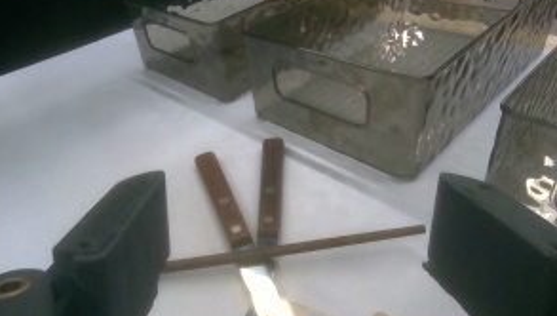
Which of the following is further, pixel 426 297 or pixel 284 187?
pixel 284 187

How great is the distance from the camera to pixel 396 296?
8.36 inches

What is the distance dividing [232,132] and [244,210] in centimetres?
9.6

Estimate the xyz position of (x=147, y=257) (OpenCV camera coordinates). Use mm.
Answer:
(-27, 21, 84)

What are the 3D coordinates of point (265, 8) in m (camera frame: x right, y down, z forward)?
(-0.012, -0.134, 0.374)

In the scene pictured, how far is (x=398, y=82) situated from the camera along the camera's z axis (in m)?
0.242

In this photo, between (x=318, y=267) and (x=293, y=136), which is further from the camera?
(x=293, y=136)

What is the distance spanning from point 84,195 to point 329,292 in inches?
7.61

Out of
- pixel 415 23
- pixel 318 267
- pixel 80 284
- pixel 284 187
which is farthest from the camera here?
pixel 415 23

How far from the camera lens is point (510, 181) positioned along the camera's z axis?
0.719 ft

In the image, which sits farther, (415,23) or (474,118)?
(415,23)

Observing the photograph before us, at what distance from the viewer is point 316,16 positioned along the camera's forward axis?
37.9 centimetres

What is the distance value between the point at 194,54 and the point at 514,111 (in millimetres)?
272

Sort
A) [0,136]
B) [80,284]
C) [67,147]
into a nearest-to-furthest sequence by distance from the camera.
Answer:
[80,284] → [67,147] → [0,136]

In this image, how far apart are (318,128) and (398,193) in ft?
0.251

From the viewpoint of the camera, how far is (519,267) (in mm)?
74

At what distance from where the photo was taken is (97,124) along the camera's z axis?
379mm

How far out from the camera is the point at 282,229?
0.255 meters

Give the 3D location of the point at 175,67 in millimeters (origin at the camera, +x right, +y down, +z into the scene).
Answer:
(-104, -91, 418)

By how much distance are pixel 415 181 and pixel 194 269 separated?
0.155 metres

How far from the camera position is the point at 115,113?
392mm

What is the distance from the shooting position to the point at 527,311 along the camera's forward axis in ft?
0.237

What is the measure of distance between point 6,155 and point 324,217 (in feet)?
0.932
